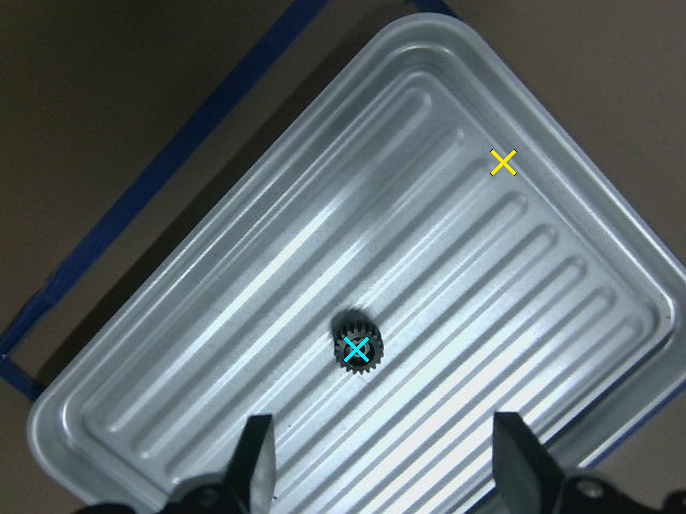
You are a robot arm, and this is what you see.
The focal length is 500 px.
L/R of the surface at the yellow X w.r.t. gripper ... Right
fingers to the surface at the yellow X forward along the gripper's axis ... 6 cm
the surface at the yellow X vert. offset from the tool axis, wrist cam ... 9 cm up
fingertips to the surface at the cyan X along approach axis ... 6 cm
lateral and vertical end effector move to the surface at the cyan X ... 1 cm left; 1 cm up
